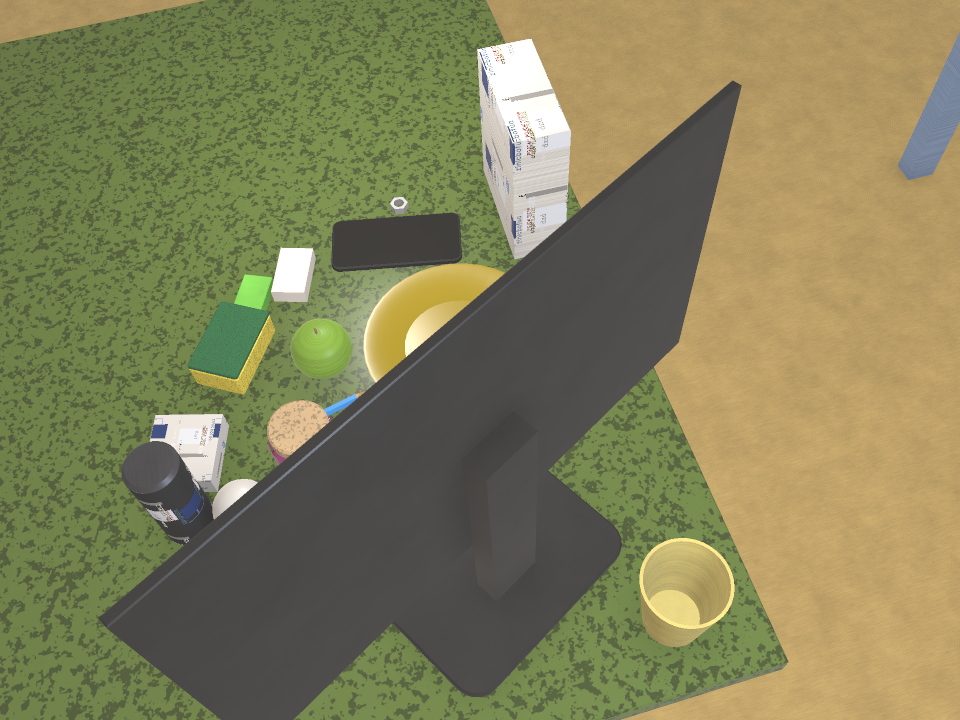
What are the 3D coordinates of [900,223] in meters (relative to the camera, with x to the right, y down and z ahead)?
(0.950, -0.308, 2.139)

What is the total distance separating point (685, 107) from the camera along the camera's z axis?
7.762ft

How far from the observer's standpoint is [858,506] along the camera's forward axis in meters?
1.779

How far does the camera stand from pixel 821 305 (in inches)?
79.83

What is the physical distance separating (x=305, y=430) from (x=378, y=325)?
0.224 metres

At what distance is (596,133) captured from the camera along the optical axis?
7.645 feet

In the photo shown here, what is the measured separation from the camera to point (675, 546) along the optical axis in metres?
0.846

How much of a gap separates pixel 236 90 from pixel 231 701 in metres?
0.928

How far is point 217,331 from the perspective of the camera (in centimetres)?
105.6

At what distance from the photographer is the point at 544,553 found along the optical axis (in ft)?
3.054

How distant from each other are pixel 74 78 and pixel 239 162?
0.315 metres

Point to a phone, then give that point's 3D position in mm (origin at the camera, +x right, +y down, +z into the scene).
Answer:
[396, 242], at (-102, -143, 1153)

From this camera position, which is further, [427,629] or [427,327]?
[427,327]

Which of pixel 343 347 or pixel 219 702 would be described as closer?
pixel 219 702

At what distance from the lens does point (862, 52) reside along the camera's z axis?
2447mm

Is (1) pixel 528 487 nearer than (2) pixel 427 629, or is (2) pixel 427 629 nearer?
(1) pixel 528 487

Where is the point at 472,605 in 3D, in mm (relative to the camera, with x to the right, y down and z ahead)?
(-7, 235, 906)

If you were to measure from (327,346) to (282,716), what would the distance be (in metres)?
0.404
